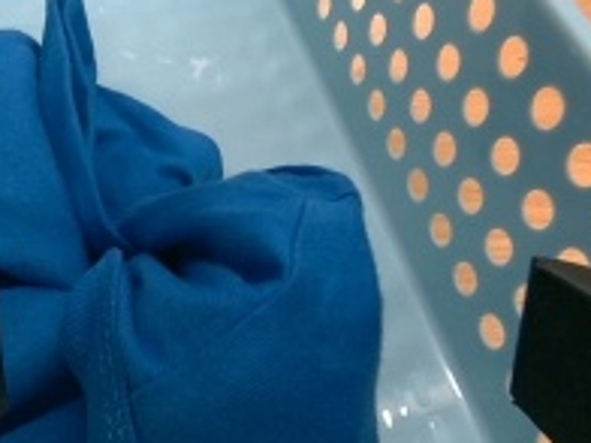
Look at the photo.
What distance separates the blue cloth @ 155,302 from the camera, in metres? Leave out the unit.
0.094
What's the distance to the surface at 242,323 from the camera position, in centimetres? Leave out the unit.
9.0
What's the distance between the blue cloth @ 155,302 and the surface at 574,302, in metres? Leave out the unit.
0.058
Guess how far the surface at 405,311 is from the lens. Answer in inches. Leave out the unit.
7.5
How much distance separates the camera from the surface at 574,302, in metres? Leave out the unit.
0.094
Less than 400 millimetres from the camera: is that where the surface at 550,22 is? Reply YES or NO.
YES
